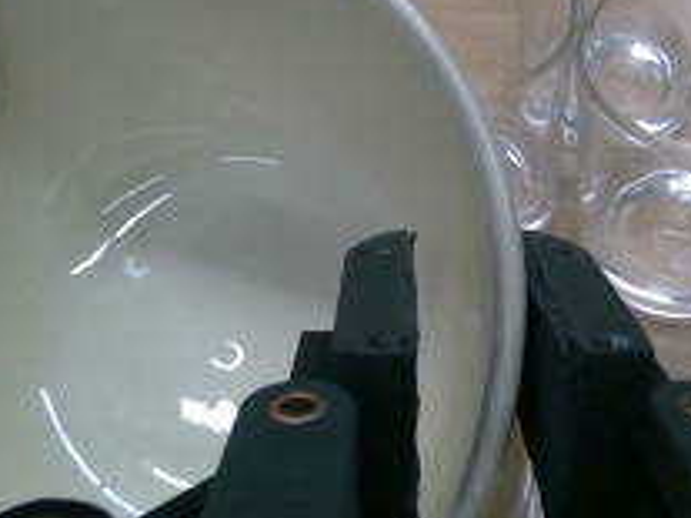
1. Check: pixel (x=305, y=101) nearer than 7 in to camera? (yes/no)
yes
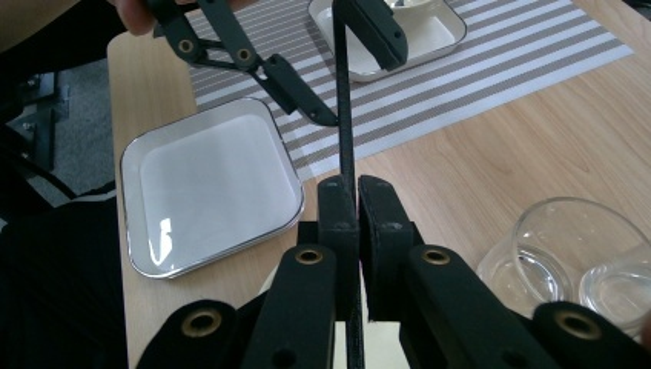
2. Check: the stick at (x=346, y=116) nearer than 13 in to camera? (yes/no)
yes
